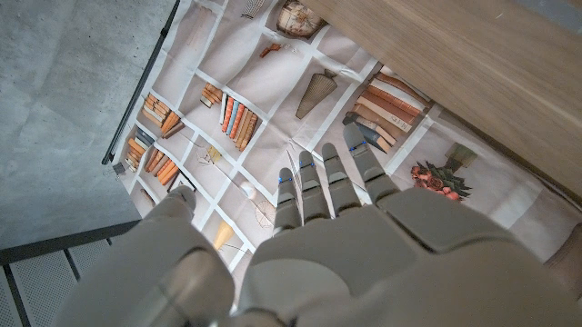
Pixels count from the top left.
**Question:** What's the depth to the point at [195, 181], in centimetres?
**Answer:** approx. 67.4 cm

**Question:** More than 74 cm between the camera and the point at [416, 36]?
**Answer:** no

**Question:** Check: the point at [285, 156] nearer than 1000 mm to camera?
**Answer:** yes

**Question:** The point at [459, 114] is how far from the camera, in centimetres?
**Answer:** approx. 39.6 cm

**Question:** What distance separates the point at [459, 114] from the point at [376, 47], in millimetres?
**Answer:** approx. 208 mm

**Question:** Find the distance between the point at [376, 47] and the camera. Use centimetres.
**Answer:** approx. 43.6 cm

